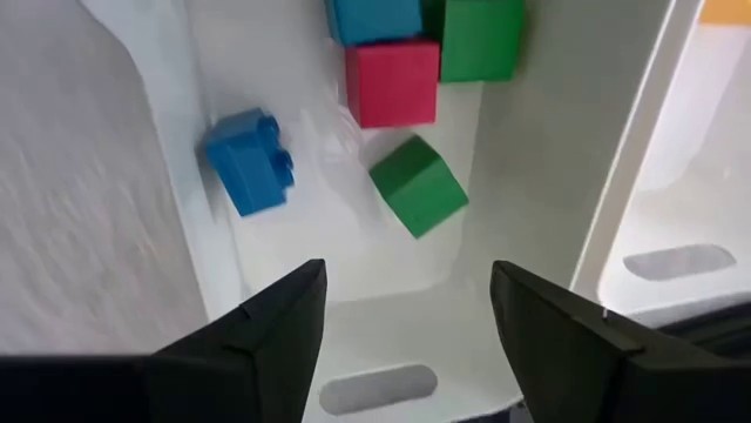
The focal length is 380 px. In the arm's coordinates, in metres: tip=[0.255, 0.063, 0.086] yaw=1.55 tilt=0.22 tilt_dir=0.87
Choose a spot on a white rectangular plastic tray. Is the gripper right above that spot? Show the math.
White rectangular plastic tray: pixel (534, 187)
Where the gripper would land: (365, 162)
Gap right in the picture ≈ 0.064 m
Gap up in the picture ≈ 0.002 m
Picture right, in the arm's axes = (cos(yaw), sin(yaw)) = (cos(1.55), sin(1.55)) = (0.021, 1.000)
Picture up, in the arm's axes = (-sin(yaw), cos(yaw)) = (-1.000, 0.021)
Move = gap right × picture right + gap up × picture up = 0.064 × (0.021, 1.000) + 0.002 × (-1.000, 0.021) = (-0.001, 0.064) m
Target = tip + move = (0.255, 0.063) + (-0.001, 0.064) = (0.254, 0.127) m
Distance to move = √((-0.001)² + 0.064²) = 0.064 m
Lined up (within 0.02 m)? 0.064 ≥ 0.02, so no
